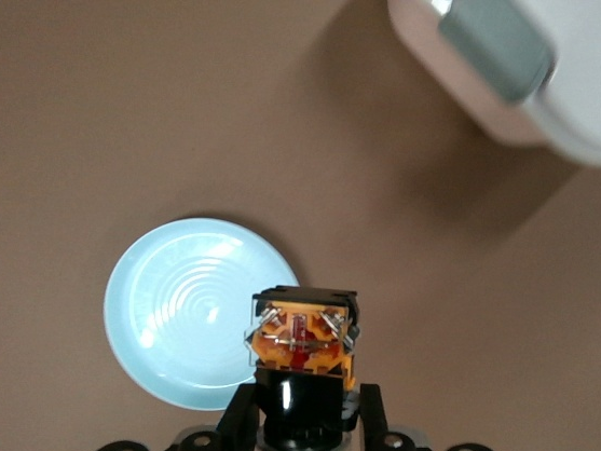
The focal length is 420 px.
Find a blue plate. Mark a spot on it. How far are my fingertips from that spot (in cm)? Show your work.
Where the fingertips would meet: pixel (307, 421), depth ≈ 16.4 cm
Blue plate: pixel (182, 286), depth ≈ 39.4 cm
Ahead = object depth - fingertip depth = 39.4 - 16.4 = 23.0 cm
Right of the fingertips ≈ -13.2 cm
Down from the fingertips ≈ -4.1 cm
Total distance = sqrt(ahead^2 + right^2 + down^2) = sqrt(23.0^2 + (-13.2)^2 + (-4.1)^2) = 26.8 cm
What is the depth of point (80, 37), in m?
0.359
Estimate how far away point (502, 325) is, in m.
0.418
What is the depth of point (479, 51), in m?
0.230
